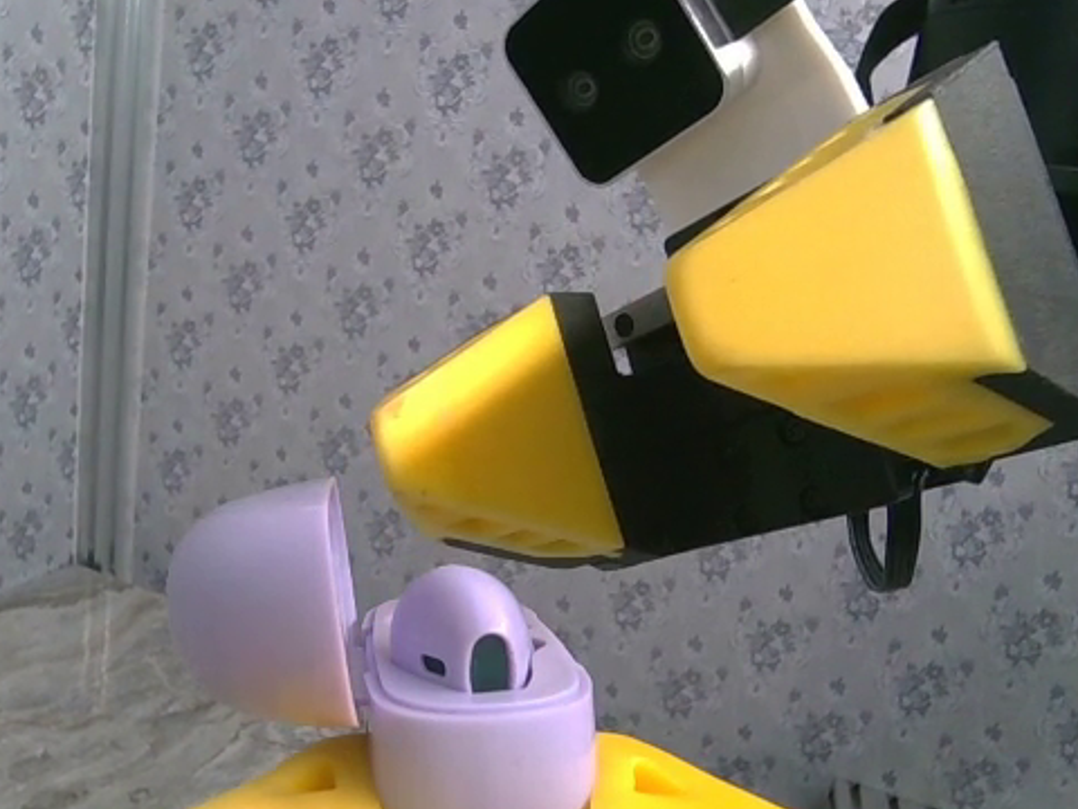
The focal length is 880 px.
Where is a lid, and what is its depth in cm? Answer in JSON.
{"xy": [266, 603], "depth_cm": 7.5}
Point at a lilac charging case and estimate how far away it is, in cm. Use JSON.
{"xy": [474, 792], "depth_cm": 7.1}
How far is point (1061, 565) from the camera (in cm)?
63.4
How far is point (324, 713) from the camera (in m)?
0.08
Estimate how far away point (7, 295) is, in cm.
74.1
